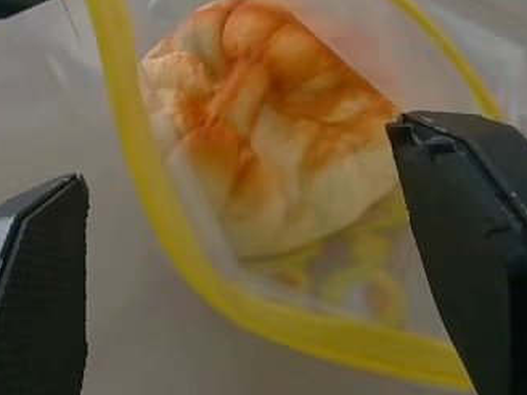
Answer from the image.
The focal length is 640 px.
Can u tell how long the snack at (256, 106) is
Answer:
close to 3.2 inches
